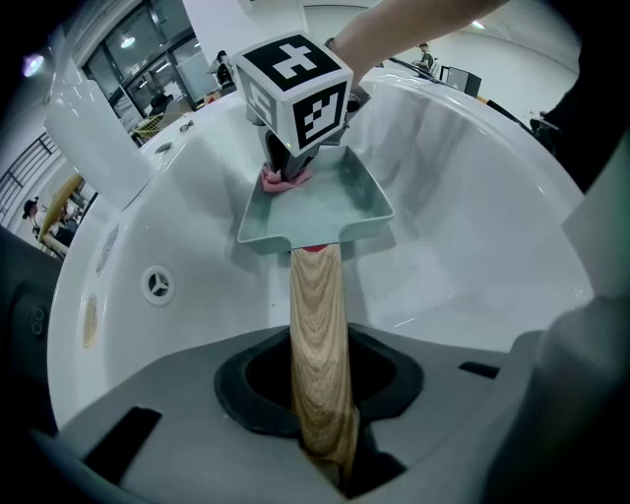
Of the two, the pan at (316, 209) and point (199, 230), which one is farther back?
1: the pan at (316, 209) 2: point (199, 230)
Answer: 1
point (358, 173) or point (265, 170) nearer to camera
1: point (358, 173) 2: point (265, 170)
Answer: 1
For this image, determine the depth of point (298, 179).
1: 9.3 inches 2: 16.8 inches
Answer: 1
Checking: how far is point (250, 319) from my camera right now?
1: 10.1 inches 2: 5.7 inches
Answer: 2
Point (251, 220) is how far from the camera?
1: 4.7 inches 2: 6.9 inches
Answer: 2
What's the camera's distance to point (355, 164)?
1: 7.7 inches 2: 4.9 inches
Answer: 1
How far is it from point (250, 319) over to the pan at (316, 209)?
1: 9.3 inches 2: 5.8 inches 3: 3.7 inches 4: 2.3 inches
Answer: 2
